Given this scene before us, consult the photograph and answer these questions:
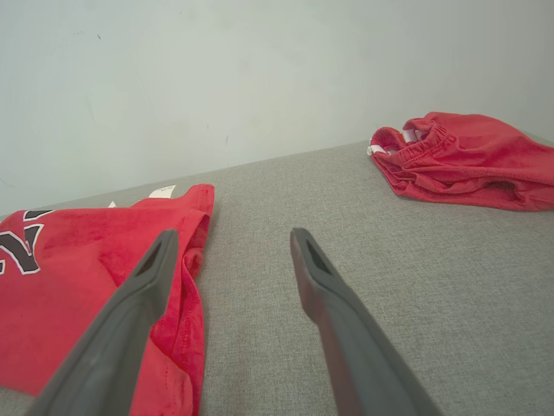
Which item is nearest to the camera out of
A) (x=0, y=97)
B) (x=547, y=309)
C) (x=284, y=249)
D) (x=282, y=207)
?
(x=547, y=309)

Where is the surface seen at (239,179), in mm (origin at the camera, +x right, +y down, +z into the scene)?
(-52, -39, 386)

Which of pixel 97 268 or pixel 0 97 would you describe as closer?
pixel 97 268

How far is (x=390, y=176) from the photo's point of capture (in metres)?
0.32

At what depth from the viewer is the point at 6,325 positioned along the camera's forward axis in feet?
0.64

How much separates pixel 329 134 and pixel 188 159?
302 mm

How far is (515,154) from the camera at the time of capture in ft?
0.92

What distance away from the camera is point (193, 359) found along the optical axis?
0.18 metres

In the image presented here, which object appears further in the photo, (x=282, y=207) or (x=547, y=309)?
(x=282, y=207)

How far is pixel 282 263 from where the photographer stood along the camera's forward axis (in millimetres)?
238

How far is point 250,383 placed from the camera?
16.9cm

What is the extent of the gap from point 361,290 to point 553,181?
18.2cm

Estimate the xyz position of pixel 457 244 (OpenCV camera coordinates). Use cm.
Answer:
(13.9, 2.8, 23.3)

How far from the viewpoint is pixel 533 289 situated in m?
0.20

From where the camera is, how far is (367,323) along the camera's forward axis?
0.07 meters

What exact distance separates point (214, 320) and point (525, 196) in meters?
0.27

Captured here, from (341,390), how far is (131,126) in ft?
2.03

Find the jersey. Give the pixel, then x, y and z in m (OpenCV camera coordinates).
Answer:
(48, 272), at (-0.179, 0.051, 0.199)
